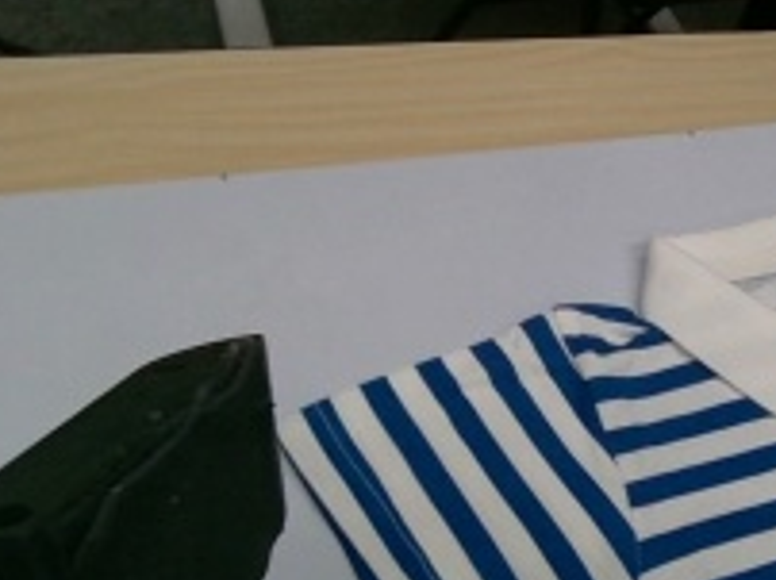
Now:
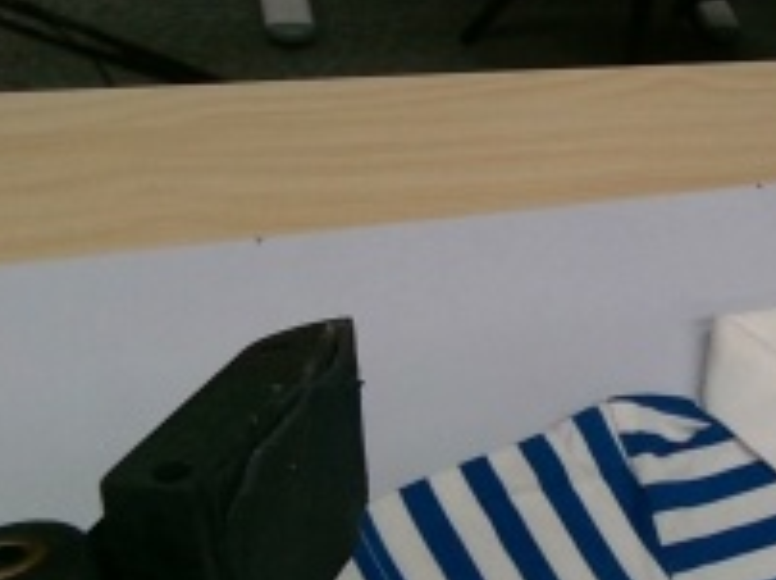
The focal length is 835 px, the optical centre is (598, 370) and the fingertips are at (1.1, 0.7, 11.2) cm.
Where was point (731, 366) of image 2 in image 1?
[667, 281]
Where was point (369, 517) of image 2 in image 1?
[330, 408]
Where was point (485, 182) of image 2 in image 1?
[436, 134]
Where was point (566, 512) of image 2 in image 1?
[515, 404]
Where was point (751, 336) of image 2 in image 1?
[686, 255]
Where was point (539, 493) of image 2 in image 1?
[490, 387]
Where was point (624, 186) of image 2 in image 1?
[566, 137]
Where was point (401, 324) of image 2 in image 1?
[356, 247]
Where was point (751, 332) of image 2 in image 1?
[685, 252]
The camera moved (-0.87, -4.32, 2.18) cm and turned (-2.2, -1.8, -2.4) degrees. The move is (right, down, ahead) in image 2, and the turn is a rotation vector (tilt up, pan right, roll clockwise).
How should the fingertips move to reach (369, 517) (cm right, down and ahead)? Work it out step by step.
In image 1: (330, 408)
Lens distortion: small
Corrected for the turn = (330, 408) rotated by (2.2, 1.8, 2.4) degrees = (358, 365)
Parallax in y = 365 - 517 = -152 px
Pixels from centre = 365 - 370 = -5 px
Depth = (focal length · move down - pixels from centre · move ahead) / parallax = (835 · (-4.32) - (-5) · 2.18) / (-152) = (-3607.2 - (-10.9)) / (-152) = -3596.3 / (-152) = 23.7 cm
Right of the camera = (x - centre x) · depth / focal length = (369 - 598) · 23.7 / 835 = -6.5 cm
Down from the camera = (y - centre y) · depth / focal length = (517 - 370) · 23.7 / 835 = 4.2 cm
Offset = (right, down, depth) - fingertips = (-6.5, 4.2, 23.7) - (1.1, 0.7, 11.2) = (-7.6, 3.5, 12.5) cm
Between the fingers? no
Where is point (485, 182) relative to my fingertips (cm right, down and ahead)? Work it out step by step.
In image 1: (436, 134)
Lens distortion: small
Corrected for the turn = (436, 134) rotated by (2.2, 1.8, 2.4) degrees = (472, 94)
Parallax in y = 94 - 182 = -88 px
Pixels from centre = 94 - 370 = -276 px
Depth = (focal length · move down - pixels from centre · move ahead) / parallax = (835 · (-4.32) - (-276) · 2.18) / (-88) = (-3607.2 - (-601.68)) / (-88) = -3005.52 / (-88) = 34.2 cm
Right of the camera = (x - centre x) · depth / focal length = (485 - 598) · 34.2 / 835 = -4.6 cm
Down from the camera = (y - centre y) · depth / focal length = (182 - 370) · 34.2 / 835 = -7.7 cm
Offset = (right, down, depth) - fingertips = (-4.6, -7.7, 34.2) - (1.1, 0.7, 11.2) = (-5.7, -8.4, 23.0) cm
Between the fingers? no
